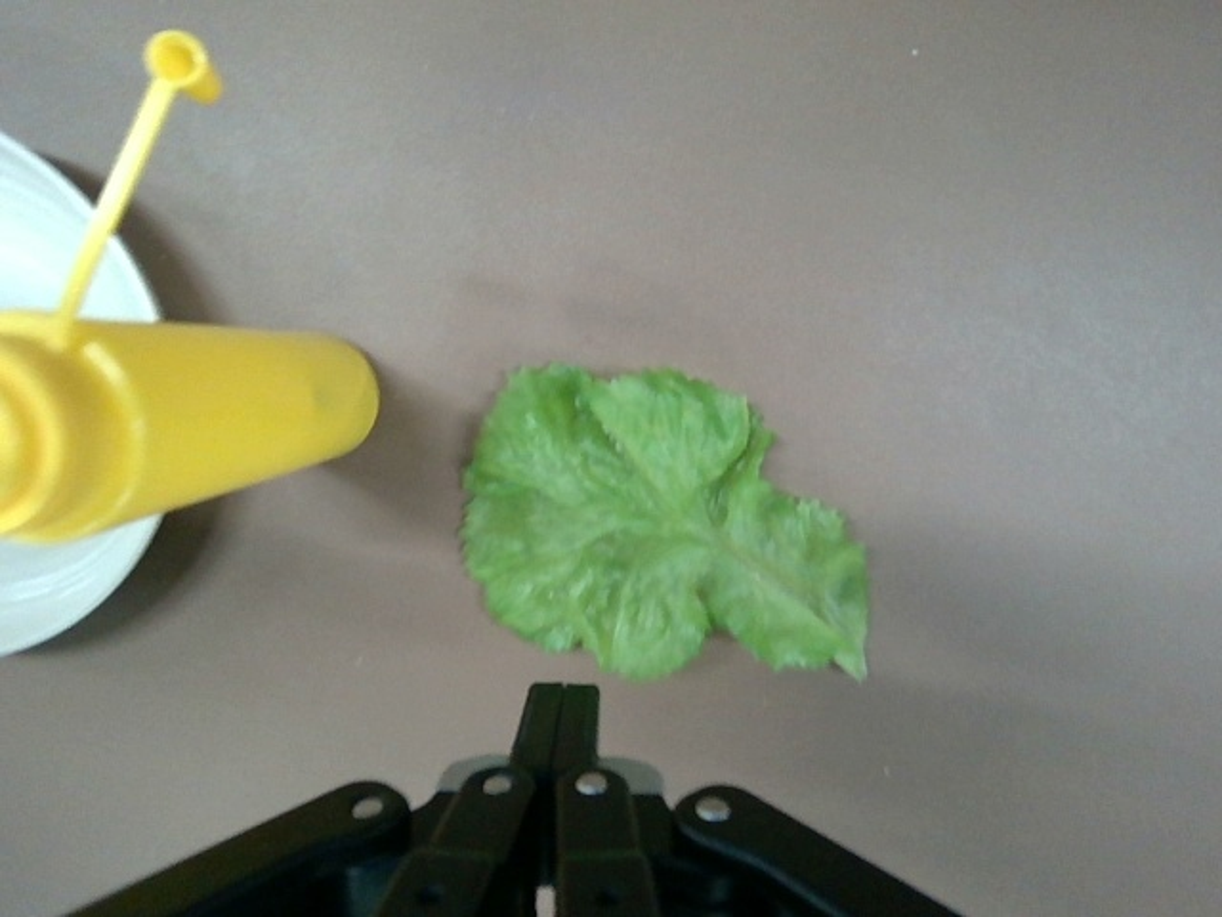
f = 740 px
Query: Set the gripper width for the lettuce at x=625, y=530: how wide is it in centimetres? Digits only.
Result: 13.8
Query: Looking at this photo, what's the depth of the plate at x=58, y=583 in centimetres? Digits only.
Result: 26.7
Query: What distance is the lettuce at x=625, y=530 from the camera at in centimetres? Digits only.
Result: 26.1
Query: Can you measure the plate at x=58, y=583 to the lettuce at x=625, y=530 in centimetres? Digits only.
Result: 20.8
